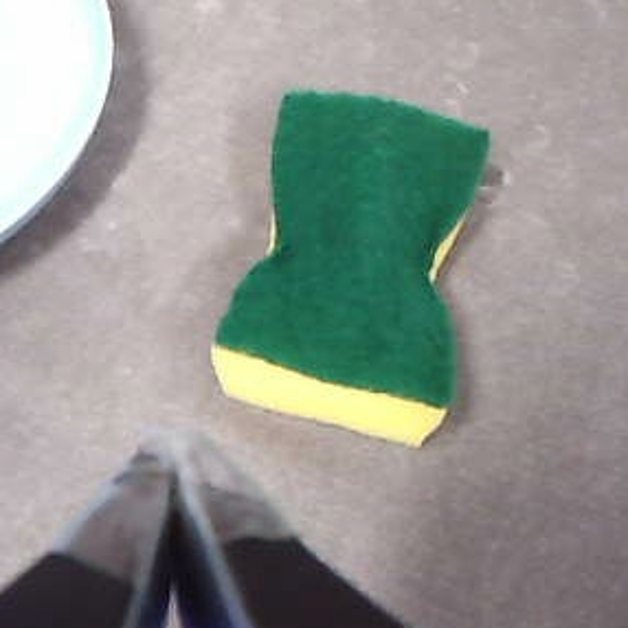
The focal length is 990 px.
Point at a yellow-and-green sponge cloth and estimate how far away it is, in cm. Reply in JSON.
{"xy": [337, 334], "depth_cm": 27.8}
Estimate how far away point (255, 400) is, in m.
0.296
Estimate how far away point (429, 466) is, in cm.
29.3
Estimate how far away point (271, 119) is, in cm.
36.2
